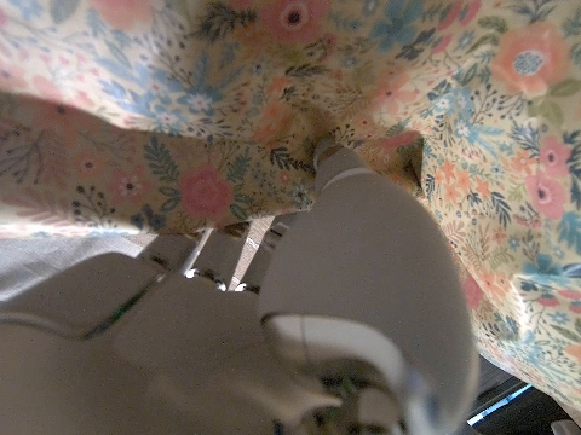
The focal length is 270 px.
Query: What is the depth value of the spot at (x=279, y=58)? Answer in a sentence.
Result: The spot at (x=279, y=58) is at a depth of 9.0 centimeters.
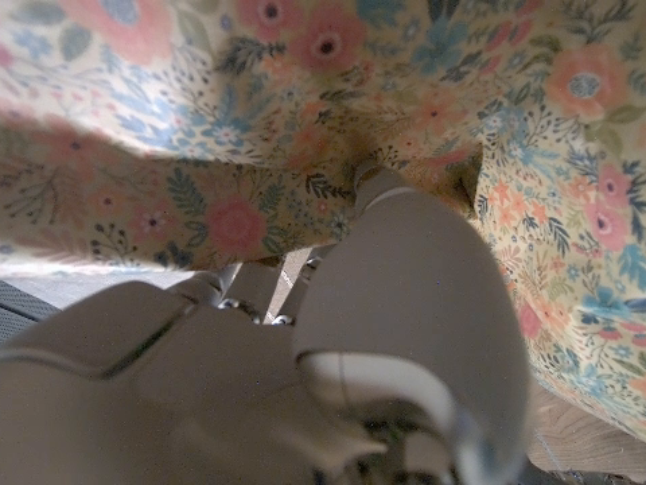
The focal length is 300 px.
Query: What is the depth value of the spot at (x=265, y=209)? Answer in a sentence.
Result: The spot at (x=265, y=209) is at a depth of 11.8 centimeters.
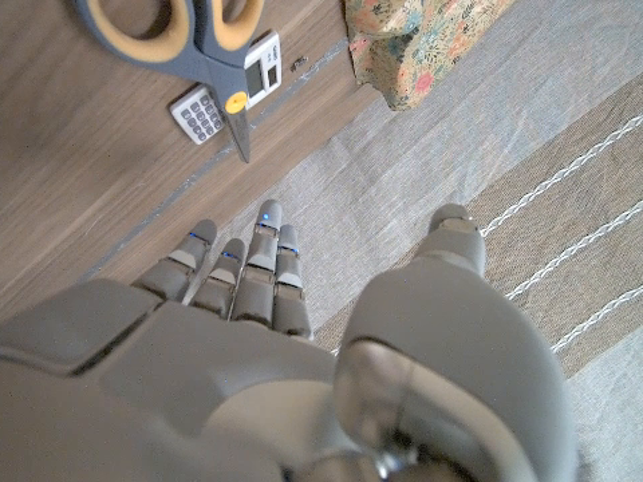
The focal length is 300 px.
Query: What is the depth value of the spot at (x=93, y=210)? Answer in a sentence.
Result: The spot at (x=93, y=210) is at a depth of 23.0 centimeters.
